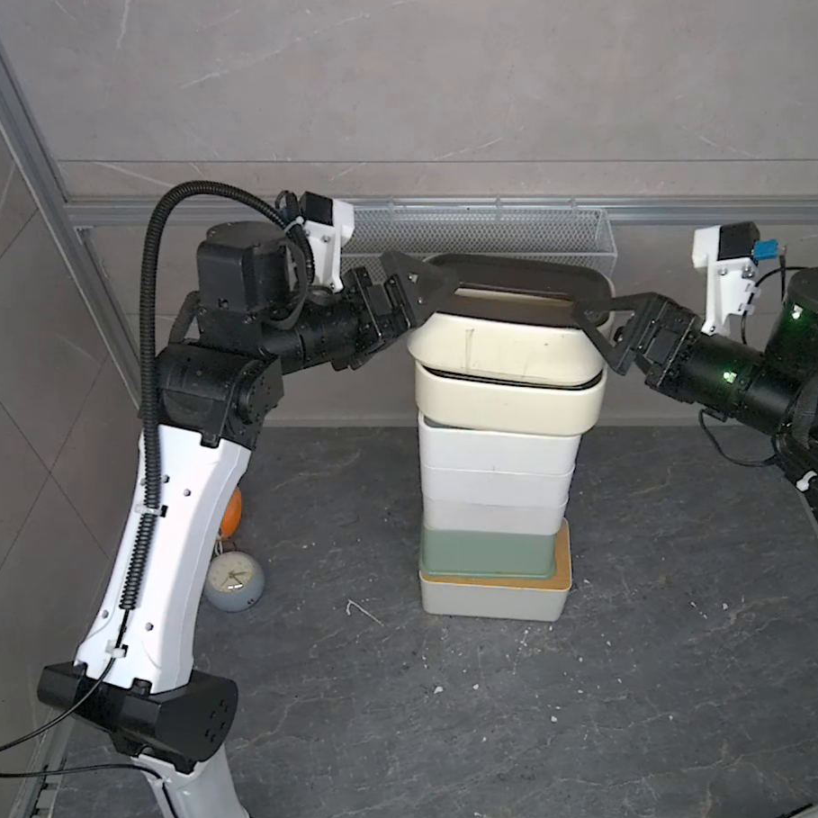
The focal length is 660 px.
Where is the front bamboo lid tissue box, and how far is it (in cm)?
(445, 488), 78.1 cm
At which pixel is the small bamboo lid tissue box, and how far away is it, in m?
(463, 516), 0.827 m
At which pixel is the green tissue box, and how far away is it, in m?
(444, 552), 0.885 m
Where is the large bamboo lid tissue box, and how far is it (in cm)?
(507, 598), 93.2 cm
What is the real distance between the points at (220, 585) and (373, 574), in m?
0.226
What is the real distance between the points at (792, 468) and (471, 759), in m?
0.574
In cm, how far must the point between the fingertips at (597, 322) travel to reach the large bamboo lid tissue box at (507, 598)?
45.5
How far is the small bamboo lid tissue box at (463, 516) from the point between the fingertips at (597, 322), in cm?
31.4
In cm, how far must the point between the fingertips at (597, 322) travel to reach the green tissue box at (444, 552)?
39.6
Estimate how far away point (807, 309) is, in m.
0.438
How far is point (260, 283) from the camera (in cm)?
48.3
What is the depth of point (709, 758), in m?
0.855
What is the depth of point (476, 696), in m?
0.904
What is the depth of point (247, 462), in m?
0.496
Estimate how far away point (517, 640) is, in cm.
95.6
